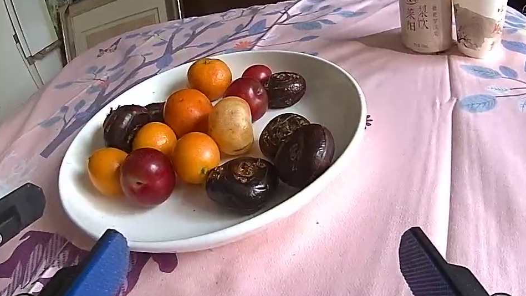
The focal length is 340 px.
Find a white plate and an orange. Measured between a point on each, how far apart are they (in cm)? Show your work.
White plate: pixel (187, 222), depth ≈ 21.6 cm
Orange: pixel (196, 154), depth ≈ 22.7 cm
Difference across the image ≈ 4.4 cm
Depth difference = 22.7 − 21.6 = 1.1 cm
Distance = √(difference across the image² + depth difference²) = √(4.4² + 1.1²) = 4.5 cm
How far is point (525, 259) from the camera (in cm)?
13.8
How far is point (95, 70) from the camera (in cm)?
56.2
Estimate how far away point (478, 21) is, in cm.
29.2
